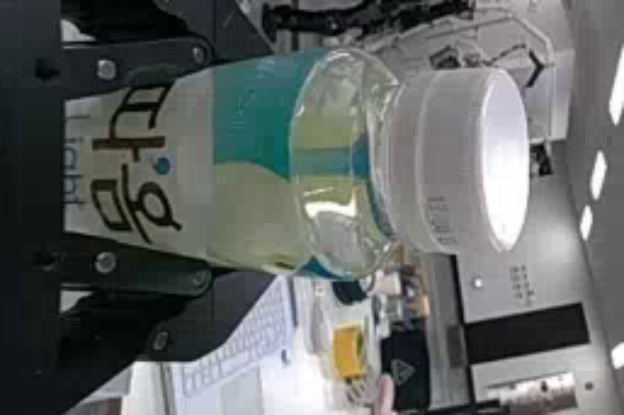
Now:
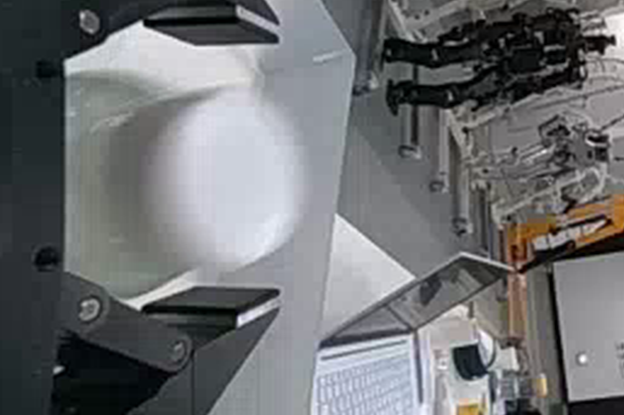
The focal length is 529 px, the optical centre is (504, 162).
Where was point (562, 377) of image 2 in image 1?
[458, 301]
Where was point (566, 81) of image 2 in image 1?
[454, 11]
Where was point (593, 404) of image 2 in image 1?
[487, 323]
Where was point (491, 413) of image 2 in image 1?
[375, 334]
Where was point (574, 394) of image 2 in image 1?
[469, 316]
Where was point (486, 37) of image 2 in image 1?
out of view
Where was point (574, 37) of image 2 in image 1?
out of view
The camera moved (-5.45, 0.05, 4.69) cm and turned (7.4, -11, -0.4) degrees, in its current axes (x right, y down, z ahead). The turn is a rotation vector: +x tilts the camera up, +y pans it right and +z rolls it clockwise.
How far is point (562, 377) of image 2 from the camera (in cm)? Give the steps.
In image 1: (458, 301)
Lens distortion: small
Without the rotation = (458, 301) rotated by (-7.4, 11, 0.4) degrees = (559, 378)
Shift in x = 559 - 562 = -3 px, too small to triangulate
Depth by eye ≈ 848.8 cm
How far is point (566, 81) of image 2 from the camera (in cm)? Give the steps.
In image 1: (454, 11)
Lens distortion: small
Without the rotation = (454, 11) rotated by (-7.4, 11, 0.4) degrees = (557, 83)
Shift in x = 557 - 566 = -9 px, too small to triangulate
Depth by eye ≈ 309.5 cm
